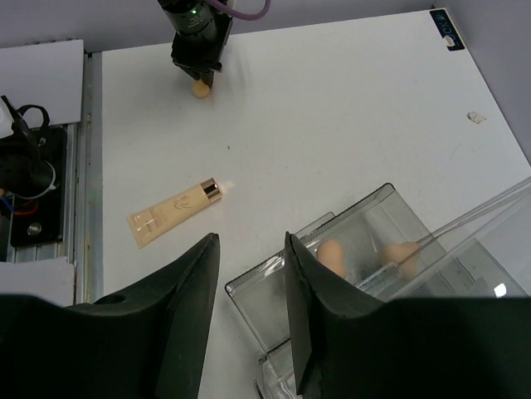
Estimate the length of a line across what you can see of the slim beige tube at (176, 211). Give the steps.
Physical size: about 14.4 cm
Opposite edges: (133, 232), (220, 192)
Apparent size = sqrt((220 - 133)^2 + (232 - 192)^2) = 96 px
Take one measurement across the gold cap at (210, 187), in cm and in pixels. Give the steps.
Physical size: about 3.2 cm
Opposite edges: (207, 180), (216, 199)
Apparent size = sqrt((216 - 207)^2 + (199 - 180)^2) = 21 px
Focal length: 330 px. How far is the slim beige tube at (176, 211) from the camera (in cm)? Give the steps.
Distance from the camera = focal length * physical size / apparent size = 330 * 14.4 / 96 = 49.5 cm
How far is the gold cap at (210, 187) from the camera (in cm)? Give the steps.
Distance from the camera = focal length * physical size / apparent size = 330 * 3.2 / 21 = 50.3 cm
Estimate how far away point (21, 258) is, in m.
0.47
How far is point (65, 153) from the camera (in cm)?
53.2
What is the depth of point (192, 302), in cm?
9.4
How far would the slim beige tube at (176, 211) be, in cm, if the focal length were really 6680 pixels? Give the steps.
Distance from the camera = focal length * physical size / apparent size = 6680 * 14.4 / 96 = 1002.0 cm
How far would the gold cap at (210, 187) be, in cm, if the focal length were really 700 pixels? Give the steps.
Distance from the camera = focal length * physical size / apparent size = 700 * 3.2 / 21 = 106.7 cm
